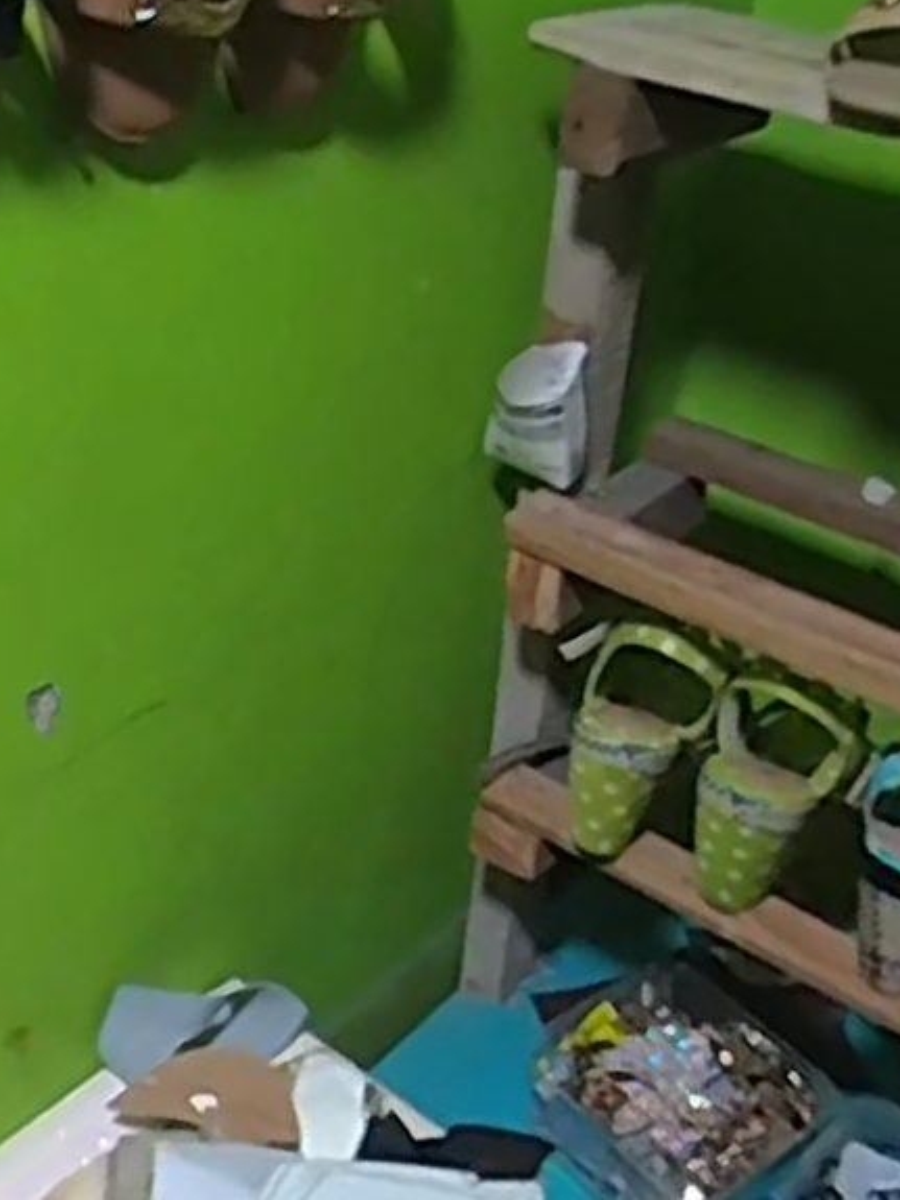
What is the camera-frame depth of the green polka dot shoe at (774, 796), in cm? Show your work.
Edges: (829, 709), (700, 896)
Real size across the line of sight ≈ 13.0 cm
Size in pixels = √((829 - 700)² + (896 - 709)²) = 227 px
Focal length ≈ 1490 px
Distance from the camera = focal length · real size / size in pixels = 1490 · 13.0 / 227 = 85.3 cm
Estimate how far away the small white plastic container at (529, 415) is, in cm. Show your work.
Edges: (558, 341), (559, 491)
Real size across the line of sight ≈ 8.9 cm
Size in pixels = √((559 - 558)² + (491 - 341)²) = 150 px
Distance from the camera = focal length · real size / size in pixels = 1490 · 8.9 / 150 = 88.4 cm
